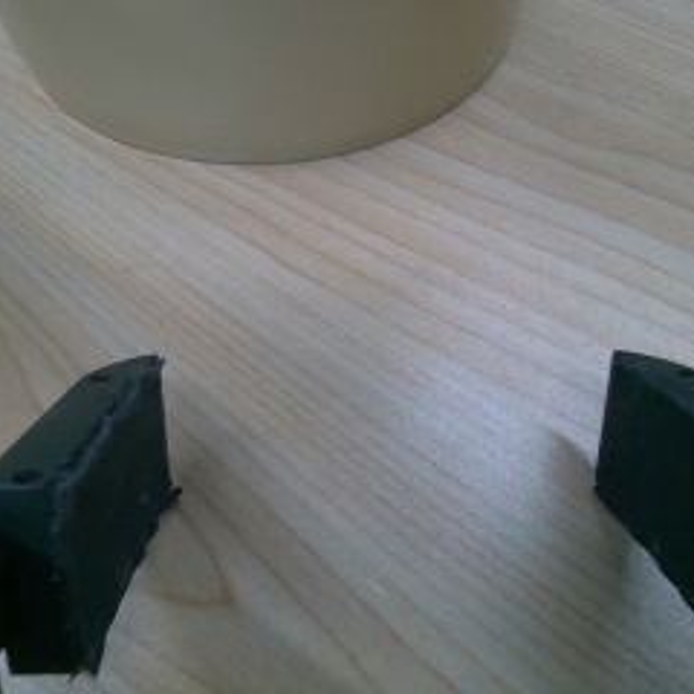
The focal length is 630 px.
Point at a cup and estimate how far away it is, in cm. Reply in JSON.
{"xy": [215, 79], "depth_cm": 12.2}
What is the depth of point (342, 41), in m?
0.119
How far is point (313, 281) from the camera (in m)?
0.124
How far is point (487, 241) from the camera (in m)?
0.129
